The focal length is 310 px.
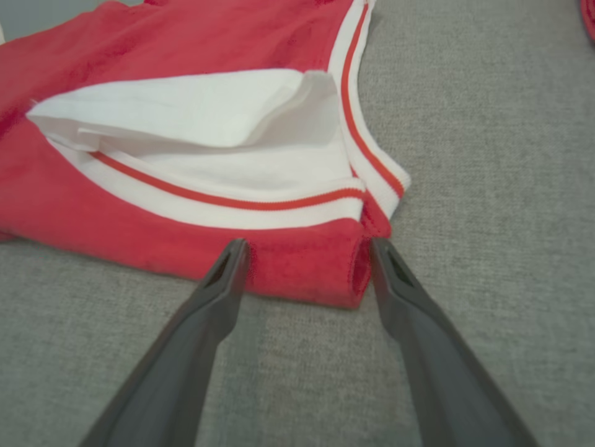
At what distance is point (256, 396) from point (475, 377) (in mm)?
63

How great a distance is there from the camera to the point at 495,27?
16.2 centimetres

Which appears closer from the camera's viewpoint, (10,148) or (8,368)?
(8,368)

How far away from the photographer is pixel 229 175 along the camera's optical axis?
12.1cm

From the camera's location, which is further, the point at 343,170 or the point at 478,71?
the point at 478,71

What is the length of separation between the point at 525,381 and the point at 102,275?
6.00 inches

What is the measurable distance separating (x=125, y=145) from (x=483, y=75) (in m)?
0.166

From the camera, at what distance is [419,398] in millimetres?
67

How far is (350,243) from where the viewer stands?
0.320 feet

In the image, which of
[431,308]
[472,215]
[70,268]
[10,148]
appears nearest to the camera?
[431,308]

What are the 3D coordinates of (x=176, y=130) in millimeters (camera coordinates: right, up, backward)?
(-48, 37, -122)

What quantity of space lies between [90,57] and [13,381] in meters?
0.193

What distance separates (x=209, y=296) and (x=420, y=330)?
5.3cm

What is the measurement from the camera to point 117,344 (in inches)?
4.38

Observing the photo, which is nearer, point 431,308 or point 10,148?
point 431,308

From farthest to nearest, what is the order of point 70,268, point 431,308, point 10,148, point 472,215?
point 10,148
point 70,268
point 472,215
point 431,308

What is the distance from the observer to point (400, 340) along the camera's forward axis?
0.079 metres

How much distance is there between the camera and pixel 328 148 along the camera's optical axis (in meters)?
0.121

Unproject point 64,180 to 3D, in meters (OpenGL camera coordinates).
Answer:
(-0.110, 0.020, -0.141)

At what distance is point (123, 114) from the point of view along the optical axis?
12.5 cm

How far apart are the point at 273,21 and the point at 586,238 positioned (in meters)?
0.194

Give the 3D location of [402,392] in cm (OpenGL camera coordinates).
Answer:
(3.0, -4.8, -8.7)

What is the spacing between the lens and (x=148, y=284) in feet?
0.394
